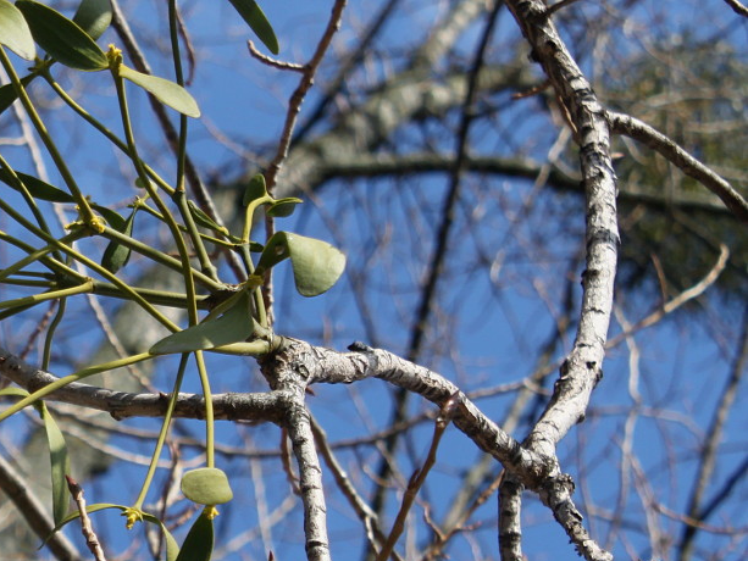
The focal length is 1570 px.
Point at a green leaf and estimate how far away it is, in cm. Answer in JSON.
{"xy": [57, 466], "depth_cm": 55.4}
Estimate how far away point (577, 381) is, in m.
0.650
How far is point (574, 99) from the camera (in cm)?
73.6
